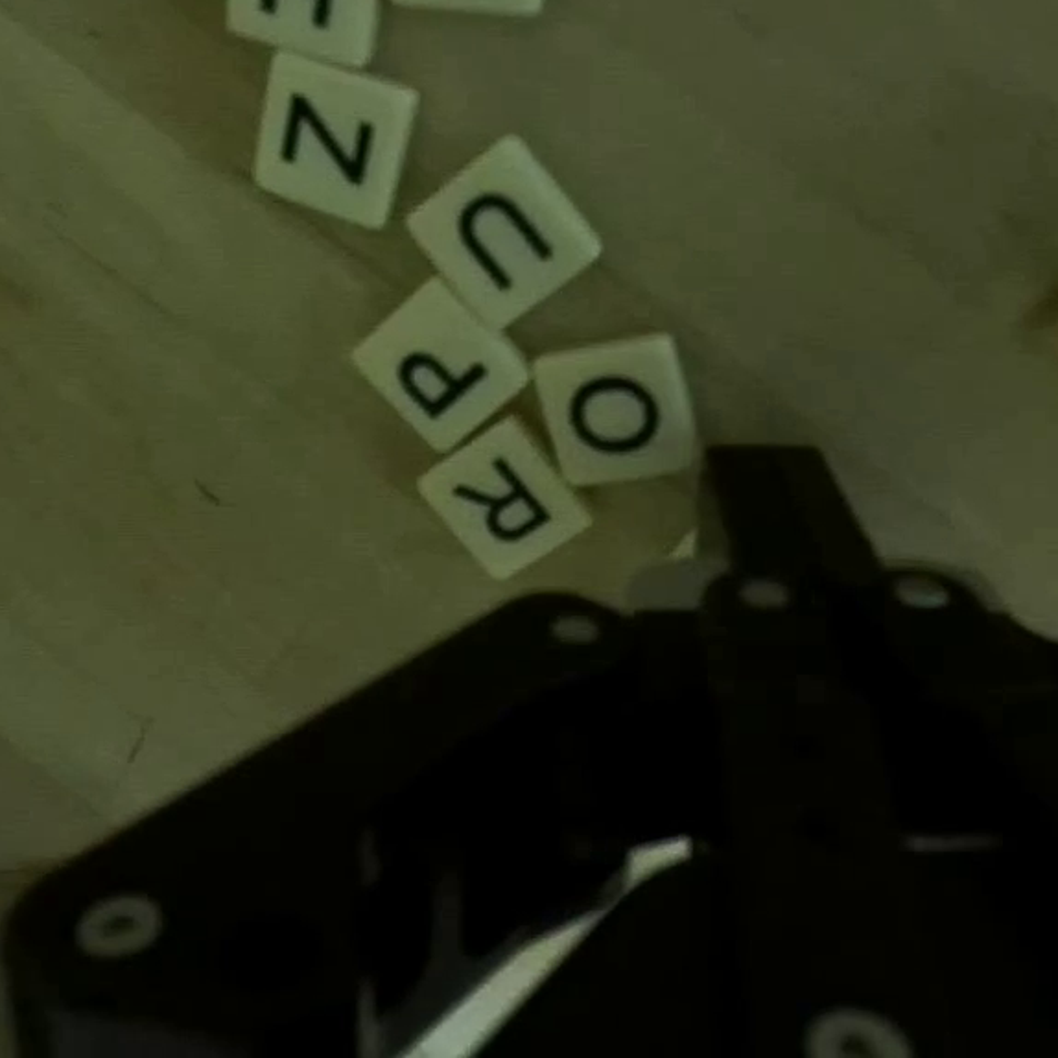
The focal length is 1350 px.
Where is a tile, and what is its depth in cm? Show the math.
Location: (332, 139)
Endpoints: (261, 120), (402, 161)
Apparent size = sqrt((402 - 261)^2 + (161 - 120)^2) = 147 px
Real size: about 1.9 cm
Distance = focal length * real size / apparent size = 1350 * 1.9 / 147 = 17.4 cm
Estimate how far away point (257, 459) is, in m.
0.199
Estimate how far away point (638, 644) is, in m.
0.125
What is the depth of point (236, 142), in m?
0.179
